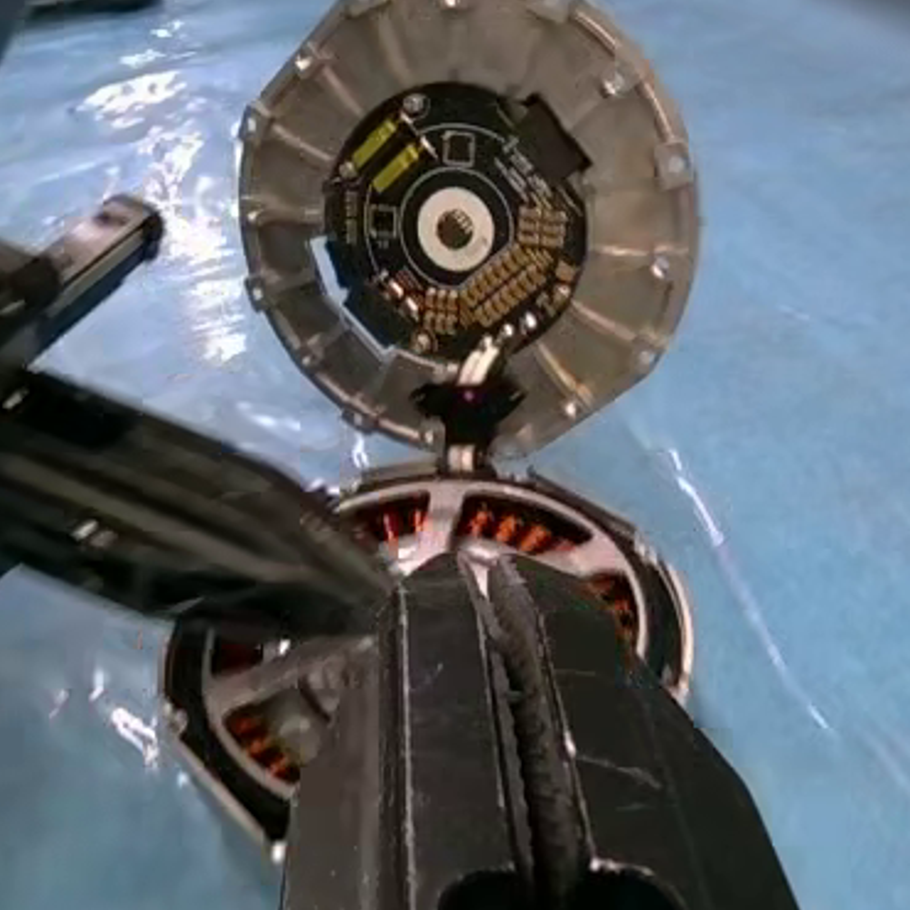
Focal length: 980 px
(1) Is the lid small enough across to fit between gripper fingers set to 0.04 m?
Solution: no
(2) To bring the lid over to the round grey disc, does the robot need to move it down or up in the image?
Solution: up
